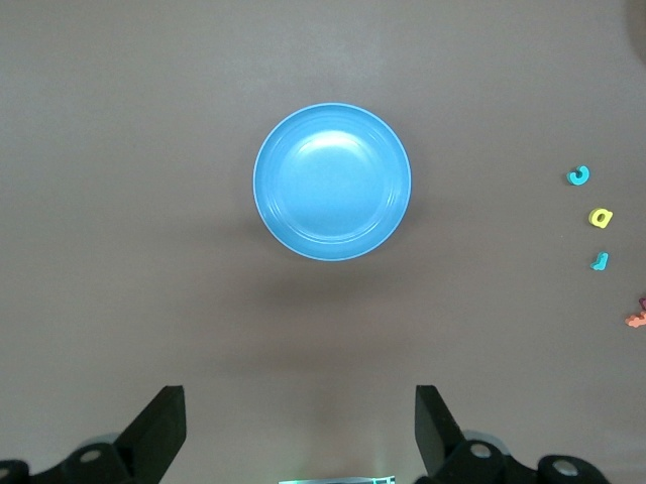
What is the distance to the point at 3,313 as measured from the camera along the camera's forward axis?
553 mm

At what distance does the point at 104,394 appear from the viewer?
594mm

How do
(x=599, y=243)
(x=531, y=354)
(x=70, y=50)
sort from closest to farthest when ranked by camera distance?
(x=70, y=50) → (x=599, y=243) → (x=531, y=354)

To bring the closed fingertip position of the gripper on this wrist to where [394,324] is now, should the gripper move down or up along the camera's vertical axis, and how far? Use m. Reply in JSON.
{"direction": "down", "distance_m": 0.051}

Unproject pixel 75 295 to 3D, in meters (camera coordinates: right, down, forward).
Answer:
(-0.354, 0.070, 0.548)

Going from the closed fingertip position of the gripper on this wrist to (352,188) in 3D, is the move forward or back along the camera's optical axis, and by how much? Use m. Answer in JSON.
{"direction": "forward", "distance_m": 0.344}

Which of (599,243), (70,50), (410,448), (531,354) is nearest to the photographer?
(70,50)

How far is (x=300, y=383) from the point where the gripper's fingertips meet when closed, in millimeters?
454

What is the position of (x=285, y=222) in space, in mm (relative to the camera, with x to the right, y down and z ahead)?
(-54, -32, 513)

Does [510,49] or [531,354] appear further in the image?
[531,354]

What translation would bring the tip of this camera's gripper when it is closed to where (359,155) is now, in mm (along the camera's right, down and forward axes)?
(53, -177, 333)

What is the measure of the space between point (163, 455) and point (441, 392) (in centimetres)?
54.9

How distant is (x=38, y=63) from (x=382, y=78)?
0.41 meters

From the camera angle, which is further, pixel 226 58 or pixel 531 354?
pixel 531 354

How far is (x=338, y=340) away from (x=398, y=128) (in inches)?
12.07

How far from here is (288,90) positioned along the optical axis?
18.89 inches

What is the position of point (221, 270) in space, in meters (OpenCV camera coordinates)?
(-0.145, 0.034, 0.541)

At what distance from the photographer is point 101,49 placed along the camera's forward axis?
46.4 centimetres

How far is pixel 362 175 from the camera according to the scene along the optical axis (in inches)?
19.82

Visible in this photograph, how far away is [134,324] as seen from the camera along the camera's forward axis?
22.10 inches

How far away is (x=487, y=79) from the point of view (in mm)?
480

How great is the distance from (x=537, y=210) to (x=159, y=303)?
0.54m

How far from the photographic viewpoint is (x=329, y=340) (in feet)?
1.88

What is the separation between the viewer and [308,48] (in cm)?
46.8

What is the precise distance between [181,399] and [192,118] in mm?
417

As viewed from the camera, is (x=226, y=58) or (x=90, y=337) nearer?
(x=226, y=58)

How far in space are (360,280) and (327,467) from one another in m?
0.33
